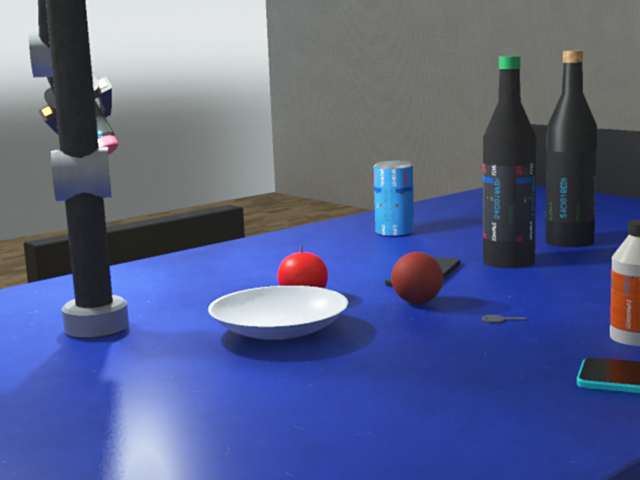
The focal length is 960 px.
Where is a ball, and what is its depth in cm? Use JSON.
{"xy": [417, 278], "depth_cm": 119.7}
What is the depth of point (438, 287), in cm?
121.1
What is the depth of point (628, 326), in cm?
104.6
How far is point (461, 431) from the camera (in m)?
0.849
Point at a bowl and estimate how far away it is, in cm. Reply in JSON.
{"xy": [278, 311], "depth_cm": 120.3}
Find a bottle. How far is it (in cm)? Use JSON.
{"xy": [571, 162], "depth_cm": 146.5}
